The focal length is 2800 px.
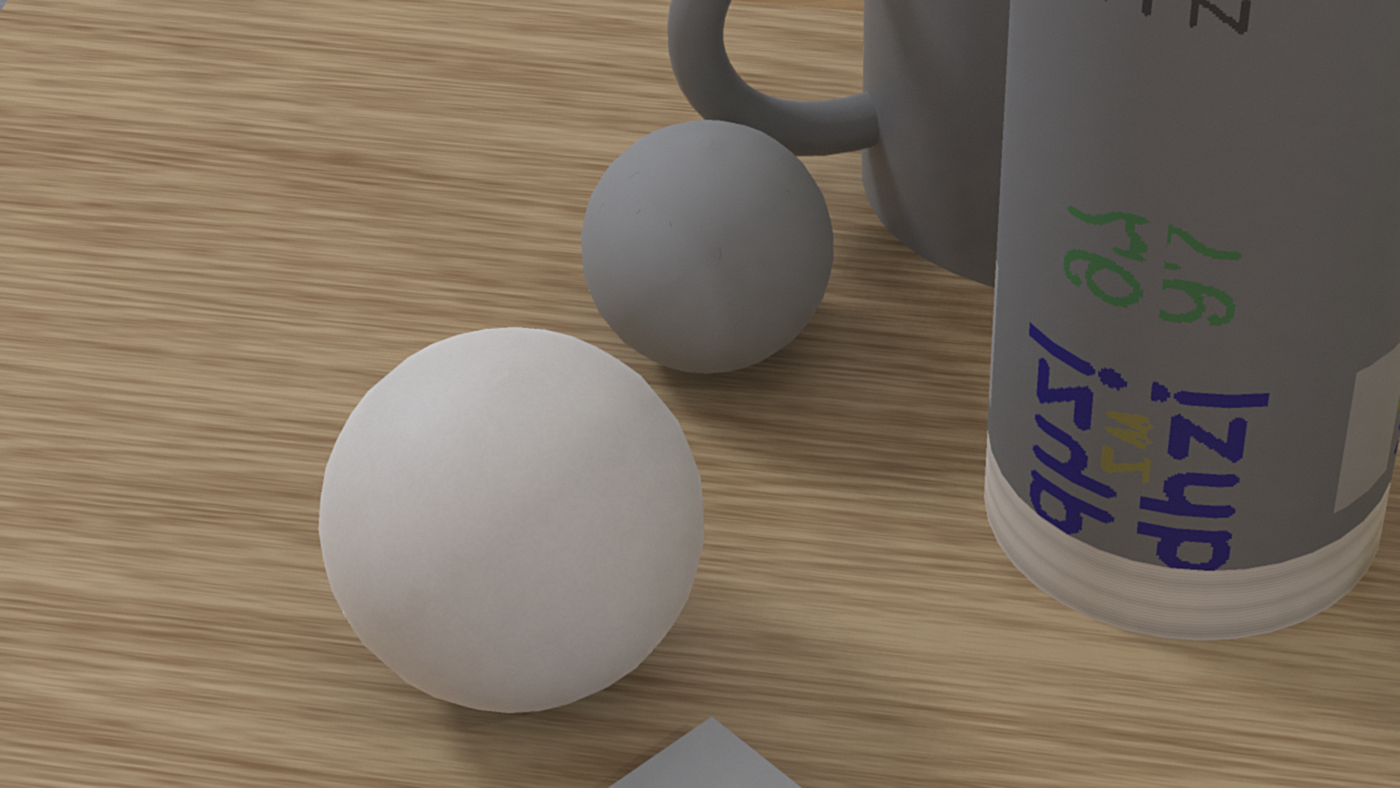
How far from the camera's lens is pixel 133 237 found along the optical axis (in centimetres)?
51.6

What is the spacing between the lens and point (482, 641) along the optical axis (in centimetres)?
39.1

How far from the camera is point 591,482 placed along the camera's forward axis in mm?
389

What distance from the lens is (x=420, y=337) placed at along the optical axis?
1.614 ft

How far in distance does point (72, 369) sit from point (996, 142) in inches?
6.49

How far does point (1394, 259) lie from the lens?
1.287 feet

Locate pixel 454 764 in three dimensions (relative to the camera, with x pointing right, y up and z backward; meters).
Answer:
(-0.036, -0.055, -0.415)

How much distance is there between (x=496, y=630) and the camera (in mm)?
389

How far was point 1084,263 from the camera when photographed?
1.294ft

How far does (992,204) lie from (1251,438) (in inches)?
3.80

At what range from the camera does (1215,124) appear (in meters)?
0.37

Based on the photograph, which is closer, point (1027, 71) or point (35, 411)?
point (1027, 71)

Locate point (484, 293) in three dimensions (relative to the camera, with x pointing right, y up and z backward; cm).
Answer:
(-3.9, 1.8, -50.1)

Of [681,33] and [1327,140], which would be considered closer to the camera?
[1327,140]

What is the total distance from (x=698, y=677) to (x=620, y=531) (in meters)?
0.04

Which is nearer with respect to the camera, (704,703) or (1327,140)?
(1327,140)

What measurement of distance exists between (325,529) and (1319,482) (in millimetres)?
146
